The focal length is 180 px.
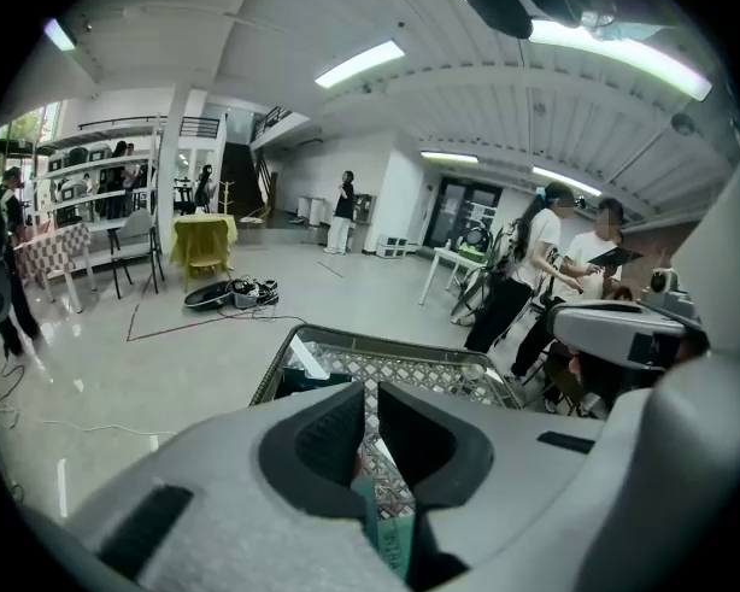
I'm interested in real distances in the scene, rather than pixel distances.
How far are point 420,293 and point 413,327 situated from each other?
1.013 meters

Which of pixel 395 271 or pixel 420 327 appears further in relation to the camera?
pixel 395 271

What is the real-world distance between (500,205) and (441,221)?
179.5 centimetres

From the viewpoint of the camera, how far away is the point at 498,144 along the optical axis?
92.24 inches

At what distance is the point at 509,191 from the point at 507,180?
64.8cm

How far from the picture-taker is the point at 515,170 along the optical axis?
9.157ft

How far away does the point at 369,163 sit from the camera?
3547 millimetres

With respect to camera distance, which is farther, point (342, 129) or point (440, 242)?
point (440, 242)

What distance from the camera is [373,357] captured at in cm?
47.5

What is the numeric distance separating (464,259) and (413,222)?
11.179 ft

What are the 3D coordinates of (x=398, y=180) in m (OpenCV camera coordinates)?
(0.642, -2.637, 3.700)

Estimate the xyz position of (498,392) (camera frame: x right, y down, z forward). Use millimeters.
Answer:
(371, 281, 428)

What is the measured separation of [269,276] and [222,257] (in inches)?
24.32

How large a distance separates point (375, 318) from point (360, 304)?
0.958 ft

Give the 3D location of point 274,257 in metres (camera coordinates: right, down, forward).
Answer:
(-1.571, -0.630, 2.753)

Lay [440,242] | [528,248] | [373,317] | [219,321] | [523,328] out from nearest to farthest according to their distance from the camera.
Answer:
[528,248] → [219,321] → [373,317] → [523,328] → [440,242]

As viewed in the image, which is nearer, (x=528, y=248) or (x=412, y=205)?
(x=528, y=248)

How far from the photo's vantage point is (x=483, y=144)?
255.6 cm

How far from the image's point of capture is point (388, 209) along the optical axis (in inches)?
155.24

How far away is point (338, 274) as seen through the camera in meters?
2.720

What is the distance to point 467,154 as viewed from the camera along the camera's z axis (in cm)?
258.7

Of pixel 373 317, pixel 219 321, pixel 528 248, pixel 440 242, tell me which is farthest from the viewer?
pixel 440 242

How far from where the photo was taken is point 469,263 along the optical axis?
1.826 meters
